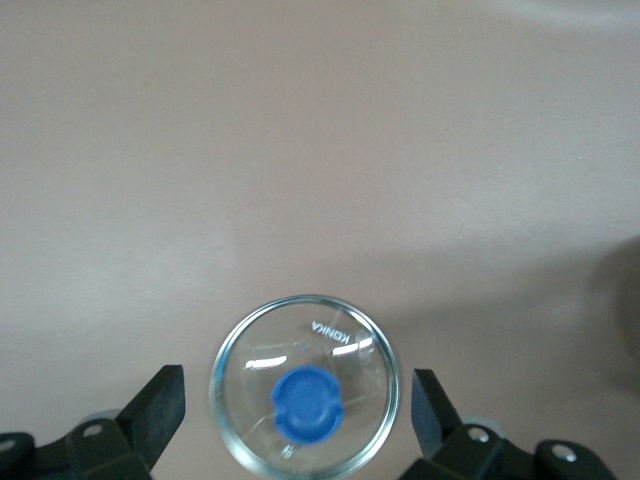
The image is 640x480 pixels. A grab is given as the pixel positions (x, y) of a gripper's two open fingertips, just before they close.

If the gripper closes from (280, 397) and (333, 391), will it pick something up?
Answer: No

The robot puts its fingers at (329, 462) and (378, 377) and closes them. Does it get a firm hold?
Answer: No

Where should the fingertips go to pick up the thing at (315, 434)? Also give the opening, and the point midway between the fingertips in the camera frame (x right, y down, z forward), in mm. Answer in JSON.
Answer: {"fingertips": [[261, 396], [352, 392]], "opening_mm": 79, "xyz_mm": [-14, 131, 338]}

